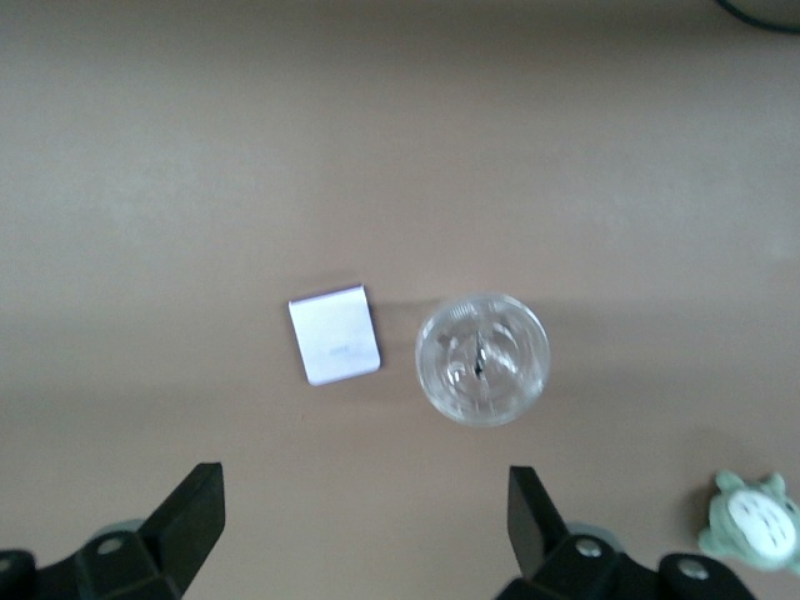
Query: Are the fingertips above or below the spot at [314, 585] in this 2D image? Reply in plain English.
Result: In the 2D image, the fingertips are above the spot at [314, 585].
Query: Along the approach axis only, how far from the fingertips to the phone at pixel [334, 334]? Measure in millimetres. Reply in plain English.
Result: The forward offset of the phone at pixel [334, 334] from the gripper's fingertips along the gripper's pointing direction is 321 mm.
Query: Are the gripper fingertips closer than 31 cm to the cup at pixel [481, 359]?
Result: yes
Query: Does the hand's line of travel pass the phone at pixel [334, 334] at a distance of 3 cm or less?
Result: no
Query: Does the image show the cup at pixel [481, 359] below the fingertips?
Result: No.
